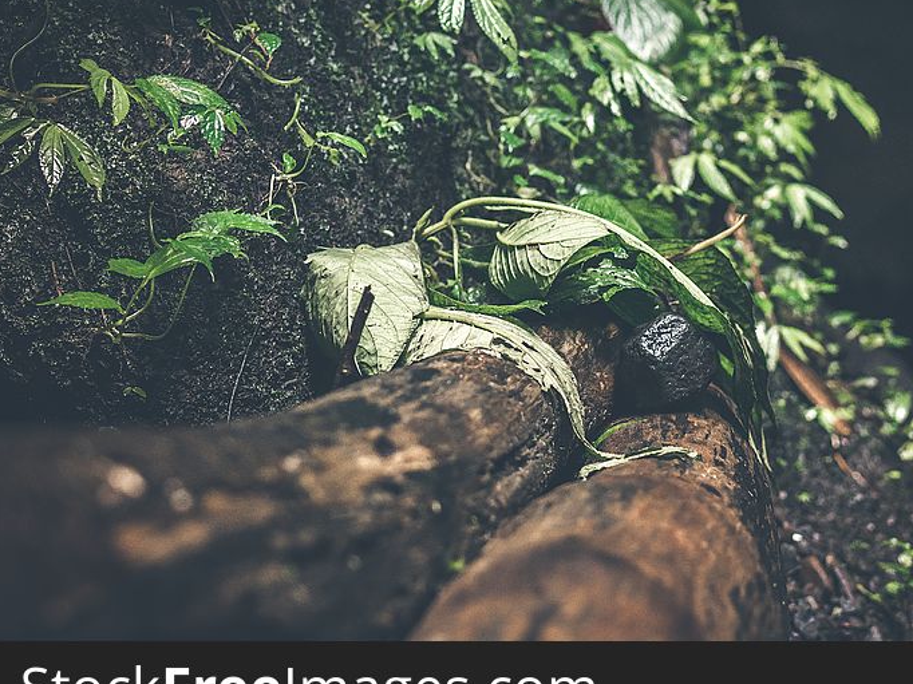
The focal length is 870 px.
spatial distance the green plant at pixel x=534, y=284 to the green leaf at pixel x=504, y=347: 0.058 m
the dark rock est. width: 0.053 m
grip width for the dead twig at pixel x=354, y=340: 0.007 m
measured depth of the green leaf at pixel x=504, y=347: 0.436 m
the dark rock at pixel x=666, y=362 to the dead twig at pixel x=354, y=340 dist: 0.163 m
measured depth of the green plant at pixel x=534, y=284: 0.483 m
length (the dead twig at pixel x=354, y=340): 0.052 m
